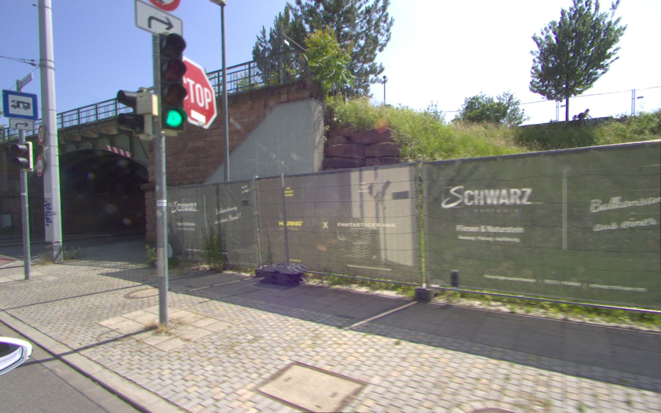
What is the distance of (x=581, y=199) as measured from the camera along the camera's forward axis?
153 inches

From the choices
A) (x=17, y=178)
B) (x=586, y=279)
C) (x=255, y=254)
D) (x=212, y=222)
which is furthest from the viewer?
(x=17, y=178)

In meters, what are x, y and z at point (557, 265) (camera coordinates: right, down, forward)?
(2.73, 0.61, 4.08)

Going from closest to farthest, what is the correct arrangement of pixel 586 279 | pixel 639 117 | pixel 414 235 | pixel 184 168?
pixel 586 279 → pixel 414 235 → pixel 184 168 → pixel 639 117

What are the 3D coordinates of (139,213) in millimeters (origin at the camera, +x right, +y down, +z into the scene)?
(-18716, 104, 32988)

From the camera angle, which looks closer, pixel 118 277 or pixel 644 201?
pixel 644 201

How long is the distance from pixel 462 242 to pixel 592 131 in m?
19.0

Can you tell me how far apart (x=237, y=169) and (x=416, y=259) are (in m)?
9.38

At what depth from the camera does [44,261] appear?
10.1m

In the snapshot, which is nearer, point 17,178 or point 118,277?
point 118,277

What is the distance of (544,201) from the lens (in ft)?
13.5

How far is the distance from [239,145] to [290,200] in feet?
24.2

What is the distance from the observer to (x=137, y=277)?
7.46 meters

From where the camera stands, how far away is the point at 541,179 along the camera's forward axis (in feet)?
13.5

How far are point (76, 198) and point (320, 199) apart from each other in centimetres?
2860

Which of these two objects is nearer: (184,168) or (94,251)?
(94,251)

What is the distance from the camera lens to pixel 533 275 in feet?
13.9

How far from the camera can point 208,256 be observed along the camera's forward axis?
25.9 ft

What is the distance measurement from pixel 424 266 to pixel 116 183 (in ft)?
110

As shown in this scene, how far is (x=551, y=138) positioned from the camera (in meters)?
18.3

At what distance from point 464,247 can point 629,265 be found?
171cm

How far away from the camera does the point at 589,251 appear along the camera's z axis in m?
3.88

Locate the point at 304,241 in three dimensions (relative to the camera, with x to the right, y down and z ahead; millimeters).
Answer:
(-487, 515, 6326)
